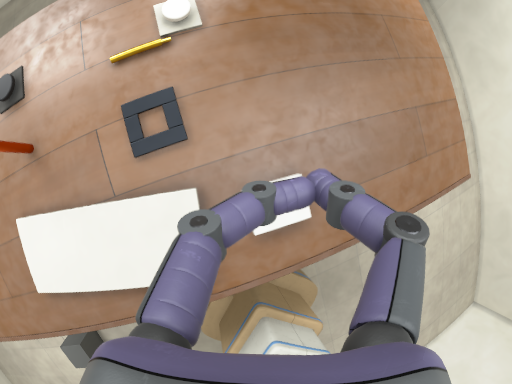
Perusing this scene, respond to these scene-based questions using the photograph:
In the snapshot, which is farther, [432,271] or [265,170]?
[432,271]

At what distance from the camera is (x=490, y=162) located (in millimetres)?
1518

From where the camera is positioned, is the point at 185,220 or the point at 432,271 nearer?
the point at 185,220

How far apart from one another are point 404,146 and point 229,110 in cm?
44.2

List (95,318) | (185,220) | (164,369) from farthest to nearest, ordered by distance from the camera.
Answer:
(95,318), (185,220), (164,369)

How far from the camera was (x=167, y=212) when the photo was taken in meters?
0.433

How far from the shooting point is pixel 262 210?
0.107 metres

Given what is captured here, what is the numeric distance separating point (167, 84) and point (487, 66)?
2396mm

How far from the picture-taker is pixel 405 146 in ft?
1.793

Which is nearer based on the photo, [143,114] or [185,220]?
[185,220]

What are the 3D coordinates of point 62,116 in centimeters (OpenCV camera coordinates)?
(-40.3, -15.7, 38.6)

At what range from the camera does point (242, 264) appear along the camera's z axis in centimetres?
49.1

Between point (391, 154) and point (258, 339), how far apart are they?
733 millimetres

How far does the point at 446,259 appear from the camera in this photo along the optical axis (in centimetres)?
167.9

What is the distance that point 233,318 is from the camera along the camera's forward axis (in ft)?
3.193

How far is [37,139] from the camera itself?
0.377 m

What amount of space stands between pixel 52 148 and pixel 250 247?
0.474m

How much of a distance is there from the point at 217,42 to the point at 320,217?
1.402 feet

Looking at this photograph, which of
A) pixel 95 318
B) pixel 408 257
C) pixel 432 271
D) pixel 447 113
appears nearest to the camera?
pixel 408 257

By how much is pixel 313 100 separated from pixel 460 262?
7.916 ft

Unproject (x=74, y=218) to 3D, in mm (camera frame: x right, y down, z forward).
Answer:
(-360, 53, 395)

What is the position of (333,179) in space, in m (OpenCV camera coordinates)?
(0.038, -0.006, 0.117)

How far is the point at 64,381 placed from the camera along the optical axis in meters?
1.129
